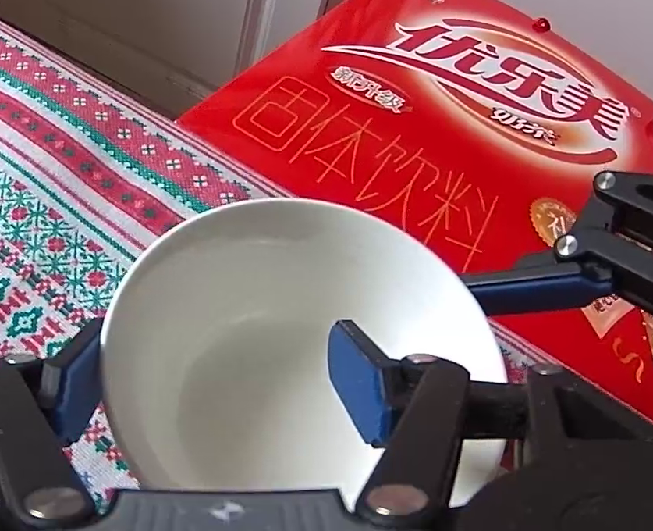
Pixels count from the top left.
| the spot at pixel (68, 12) distance from lens | 82.2 cm. |
| shallower of the spot at pixel (359, 255) and the spot at pixel (199, 187) | The spot at pixel (359, 255). |
| viewer distance to the spot at pixel (385, 6) | 39.7 cm. |
